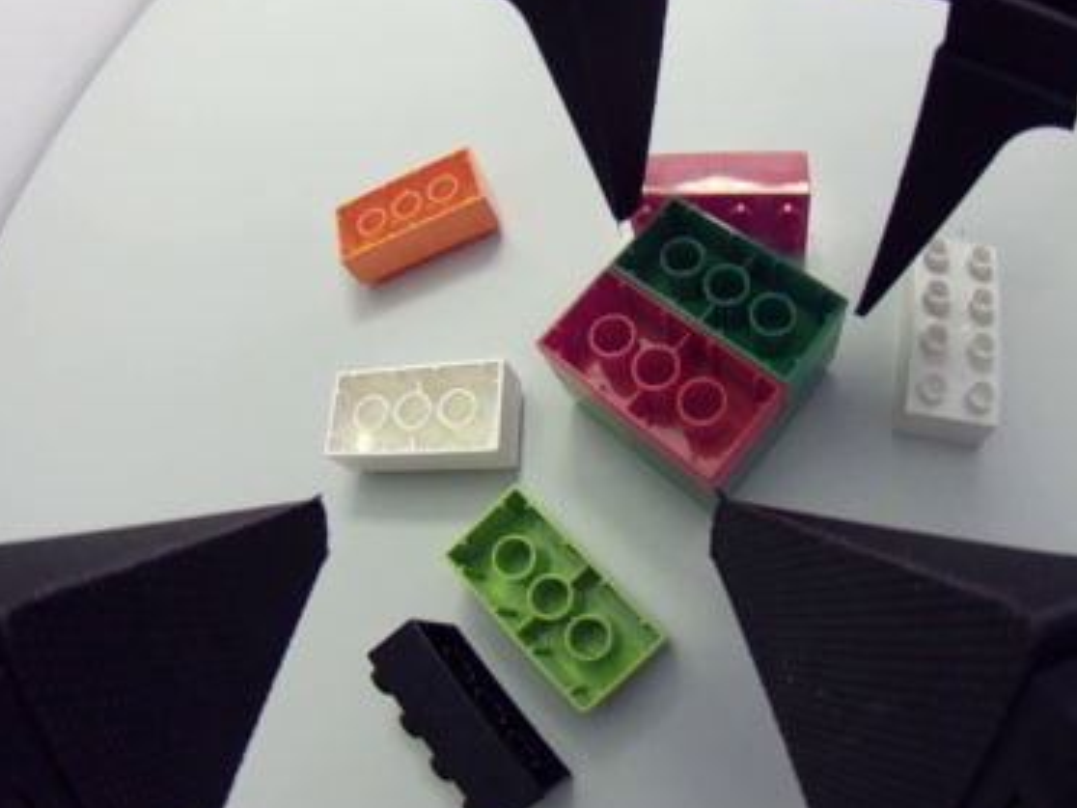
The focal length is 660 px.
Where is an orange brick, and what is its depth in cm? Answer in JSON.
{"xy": [415, 209], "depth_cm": 25.4}
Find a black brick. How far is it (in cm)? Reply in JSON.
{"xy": [464, 722], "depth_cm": 15.4}
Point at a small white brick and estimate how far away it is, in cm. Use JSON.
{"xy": [424, 415], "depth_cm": 21.4}
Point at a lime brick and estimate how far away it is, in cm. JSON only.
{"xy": [551, 600], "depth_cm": 17.8}
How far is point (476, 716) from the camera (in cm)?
15.3
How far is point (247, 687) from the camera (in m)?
0.08
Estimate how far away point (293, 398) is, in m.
0.26
